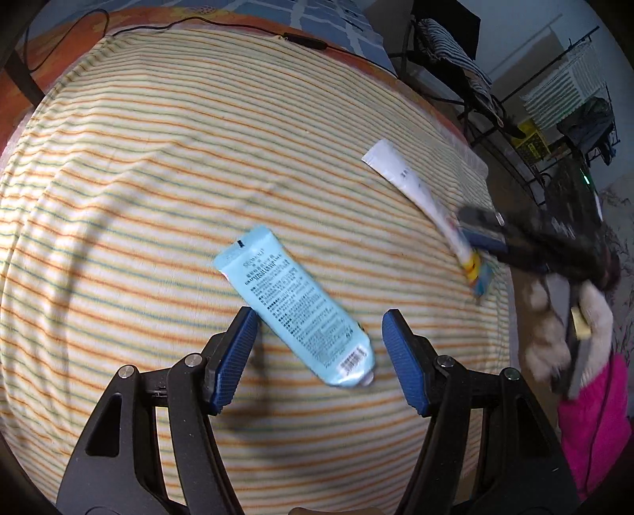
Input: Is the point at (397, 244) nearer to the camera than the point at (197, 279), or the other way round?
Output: the point at (197, 279)
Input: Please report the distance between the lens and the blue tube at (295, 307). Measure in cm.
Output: 12.3 cm
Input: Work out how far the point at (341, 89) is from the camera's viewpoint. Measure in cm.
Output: 21.9 cm
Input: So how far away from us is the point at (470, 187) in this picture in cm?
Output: 30.4 cm
